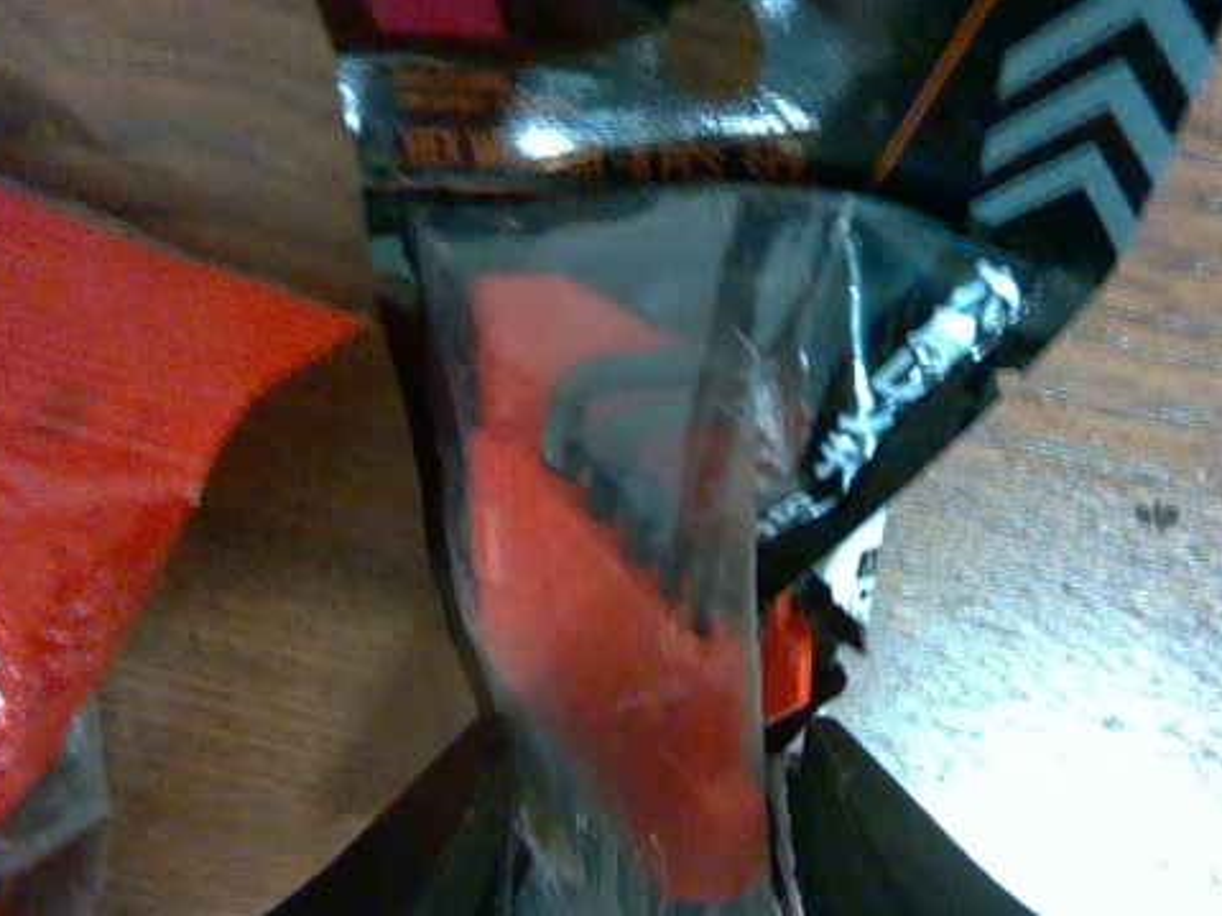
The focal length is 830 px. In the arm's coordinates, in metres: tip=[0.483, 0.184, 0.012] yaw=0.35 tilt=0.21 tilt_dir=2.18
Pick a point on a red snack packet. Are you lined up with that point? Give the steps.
Red snack packet: pixel (59, 355)
Spot straight below the gripper: (649, 757)
Error right in the picture ≈ -0.057 m
Error up in the picture ≈ 0.046 m
Picture right, in the arm's axes = (cos(yaw), sin(yaw)) = (cos(0.35), sin(0.35)) = (0.939, 0.343)
Picture up, in the arm's axes = (-sin(yaw), cos(yaw)) = (-0.343, 0.939)
Move = error right × picture right + error up × picture up = -0.057 × (0.939, 0.343) + 0.046 × (-0.343, 0.939) = (-0.069, 0.024) m
Target = tip + move = (0.483, 0.184) + (-0.069, 0.024) = (0.414, 0.208) m
Length of the move = √((-0.069)² + 0.024²) = 0.073 m
Lined up (within 0.02 m)? 0.073 ≥ 0.02, so no
